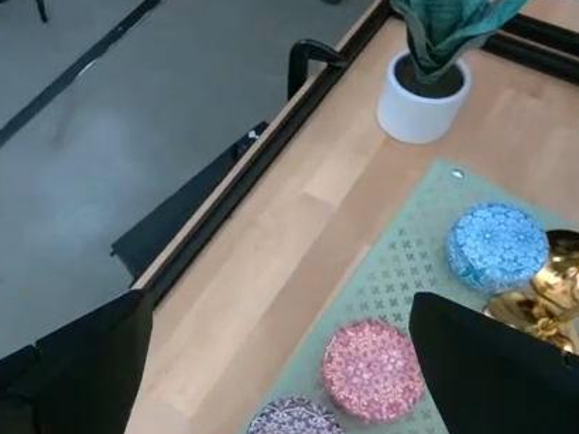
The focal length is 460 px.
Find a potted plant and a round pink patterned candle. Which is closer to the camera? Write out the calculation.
Potted plant: at (445, 6), depth ≈ 46.2 cm
Round pink patterned candle: at (372, 379), depth ≈ 28.5 cm
Depths: 28.5 < 46.2
Answer: round pink patterned candle
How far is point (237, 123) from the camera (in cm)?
175.0
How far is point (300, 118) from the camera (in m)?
0.604
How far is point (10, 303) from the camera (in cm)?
144.1
